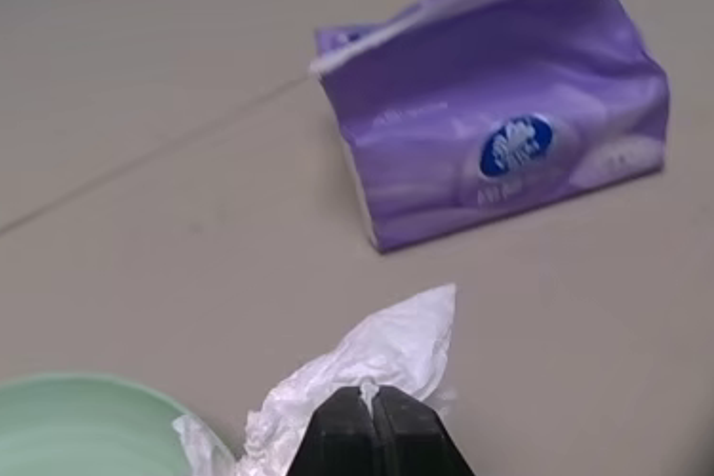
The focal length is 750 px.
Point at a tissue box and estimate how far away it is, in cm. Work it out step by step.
Position in the image: (509, 96)
Opposite edges: (342, 138), (642, 45)
Span in pixels = sqrt((642 - 342)^2 + (138 - 45)^2) = 314 px
Physical span: about 11.0 cm
Distance from the camera = focal length * physical span / span in pixels = 750 * 11.0 / 314 = 26.3 cm
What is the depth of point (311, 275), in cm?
30.7
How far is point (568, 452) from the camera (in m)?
0.226
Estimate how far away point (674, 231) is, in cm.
26.9
